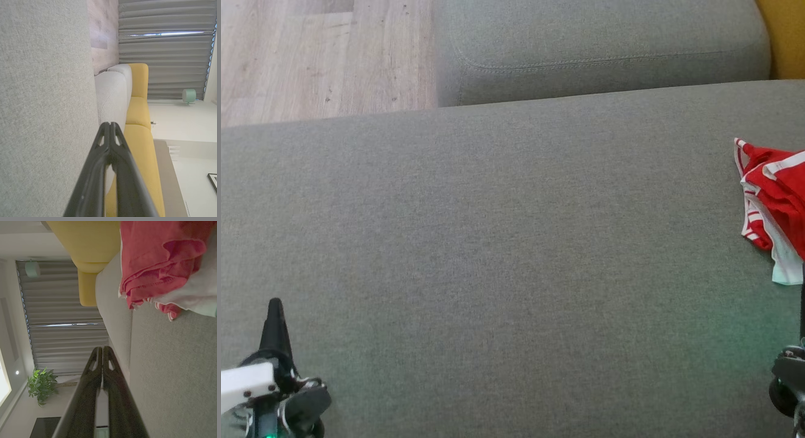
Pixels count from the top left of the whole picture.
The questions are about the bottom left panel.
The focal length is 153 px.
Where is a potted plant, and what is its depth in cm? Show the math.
Pixel: (42, 383)
Opposite edges: (29, 396), (53, 374)
Apparent span = √((53 − 29)² + (396 − 374)²) = 33 px
Physical span ≈ 73.2 cm
Depth = focal length × physical span ÷ apparent span = 153 × 73.2 ÷ 33 = 339.4 cm
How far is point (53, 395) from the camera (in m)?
3.463
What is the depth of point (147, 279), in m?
0.152
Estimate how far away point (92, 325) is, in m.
3.799
